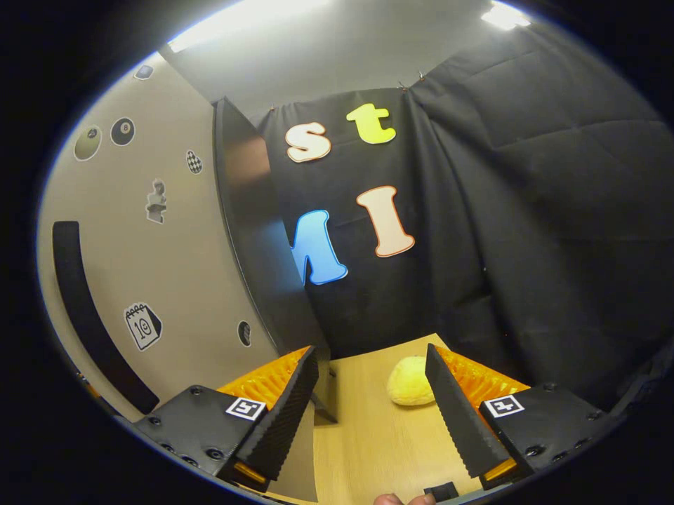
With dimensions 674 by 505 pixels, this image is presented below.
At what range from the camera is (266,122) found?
858 millimetres

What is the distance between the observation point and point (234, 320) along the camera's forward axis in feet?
0.932

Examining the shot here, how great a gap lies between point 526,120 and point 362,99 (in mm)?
805

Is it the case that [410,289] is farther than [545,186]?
Yes

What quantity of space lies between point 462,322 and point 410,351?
291 millimetres

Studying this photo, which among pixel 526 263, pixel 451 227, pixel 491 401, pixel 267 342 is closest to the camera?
pixel 491 401

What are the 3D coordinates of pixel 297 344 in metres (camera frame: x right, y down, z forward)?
(-0.089, 0.216, 0.429)

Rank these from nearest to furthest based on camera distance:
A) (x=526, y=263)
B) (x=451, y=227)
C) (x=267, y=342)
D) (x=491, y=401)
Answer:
1. (x=491, y=401)
2. (x=267, y=342)
3. (x=526, y=263)
4. (x=451, y=227)

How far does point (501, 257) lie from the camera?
0.591 m

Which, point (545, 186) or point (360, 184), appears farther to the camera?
point (360, 184)

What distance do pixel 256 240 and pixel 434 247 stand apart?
2.182 ft

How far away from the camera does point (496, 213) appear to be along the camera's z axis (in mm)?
586

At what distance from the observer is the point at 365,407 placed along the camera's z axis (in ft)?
1.487

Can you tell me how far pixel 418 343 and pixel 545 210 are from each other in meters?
0.667

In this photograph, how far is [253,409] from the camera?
0.066m

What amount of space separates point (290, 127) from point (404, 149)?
531mm

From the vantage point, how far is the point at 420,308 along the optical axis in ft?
2.766

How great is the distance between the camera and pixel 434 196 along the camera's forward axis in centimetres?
80.0

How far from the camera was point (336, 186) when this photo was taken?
0.871 meters

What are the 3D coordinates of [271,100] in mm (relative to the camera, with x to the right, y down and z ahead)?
(-388, -905, 894)

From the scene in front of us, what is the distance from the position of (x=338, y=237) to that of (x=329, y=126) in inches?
23.51

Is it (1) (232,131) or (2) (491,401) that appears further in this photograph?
(1) (232,131)

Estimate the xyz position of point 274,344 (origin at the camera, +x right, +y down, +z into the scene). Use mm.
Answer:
(-116, 181, 354)
